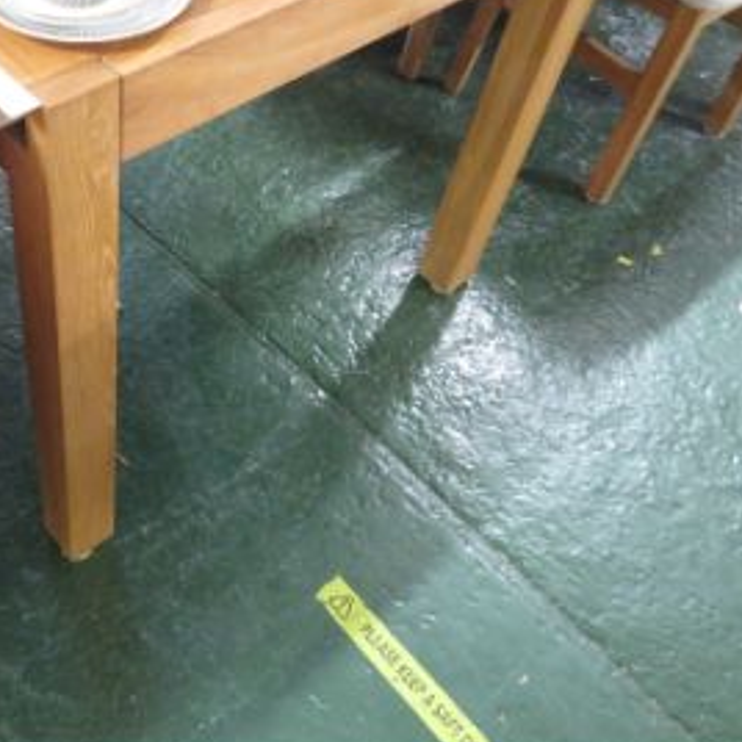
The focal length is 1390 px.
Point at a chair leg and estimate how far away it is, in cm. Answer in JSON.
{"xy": [646, 101], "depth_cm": 193.3}
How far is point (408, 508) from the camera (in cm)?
162.8
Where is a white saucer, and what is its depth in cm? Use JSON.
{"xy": [101, 20], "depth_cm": 111.9}
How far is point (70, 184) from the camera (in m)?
1.128
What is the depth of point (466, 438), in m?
1.705
